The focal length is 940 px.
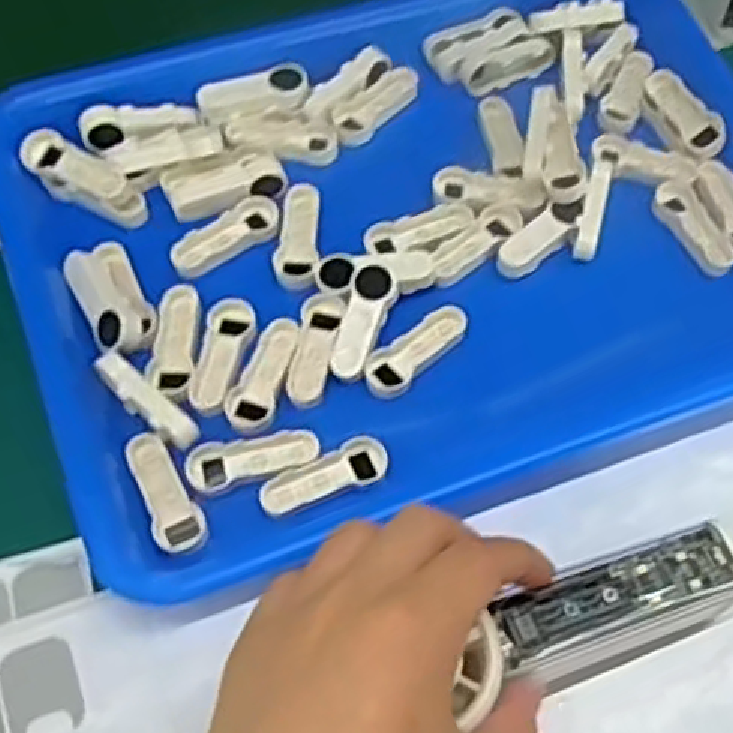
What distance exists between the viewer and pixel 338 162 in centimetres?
44.9

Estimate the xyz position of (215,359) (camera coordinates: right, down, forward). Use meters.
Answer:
(-0.061, -0.002, 0.394)

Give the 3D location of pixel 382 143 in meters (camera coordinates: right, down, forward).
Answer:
(0.009, -0.104, 0.455)

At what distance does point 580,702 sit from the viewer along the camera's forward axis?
32.5 centimetres

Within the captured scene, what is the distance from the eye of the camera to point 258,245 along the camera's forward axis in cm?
42.3

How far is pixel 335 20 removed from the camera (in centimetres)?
48.2

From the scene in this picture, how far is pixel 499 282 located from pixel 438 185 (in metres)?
0.056

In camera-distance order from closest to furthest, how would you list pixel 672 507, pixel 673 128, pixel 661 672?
pixel 661 672 → pixel 672 507 → pixel 673 128

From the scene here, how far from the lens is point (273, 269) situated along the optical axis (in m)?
0.417

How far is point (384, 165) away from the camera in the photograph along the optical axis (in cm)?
44.7

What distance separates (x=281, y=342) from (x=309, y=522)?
0.258 ft

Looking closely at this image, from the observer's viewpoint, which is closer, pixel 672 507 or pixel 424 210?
pixel 672 507

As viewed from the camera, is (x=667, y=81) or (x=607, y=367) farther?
(x=667, y=81)

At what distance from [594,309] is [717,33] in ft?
0.620

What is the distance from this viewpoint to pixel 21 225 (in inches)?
16.37

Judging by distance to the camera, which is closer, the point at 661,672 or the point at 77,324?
the point at 661,672

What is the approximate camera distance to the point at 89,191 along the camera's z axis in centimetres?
43.0

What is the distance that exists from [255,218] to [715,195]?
212mm

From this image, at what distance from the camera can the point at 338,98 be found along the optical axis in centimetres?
45.9

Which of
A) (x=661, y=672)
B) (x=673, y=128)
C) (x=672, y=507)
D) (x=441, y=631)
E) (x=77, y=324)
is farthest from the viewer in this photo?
(x=673, y=128)

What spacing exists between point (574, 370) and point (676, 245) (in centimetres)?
7.8

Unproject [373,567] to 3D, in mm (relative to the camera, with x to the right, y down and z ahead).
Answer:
(2, 58, 266)

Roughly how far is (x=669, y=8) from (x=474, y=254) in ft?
0.556
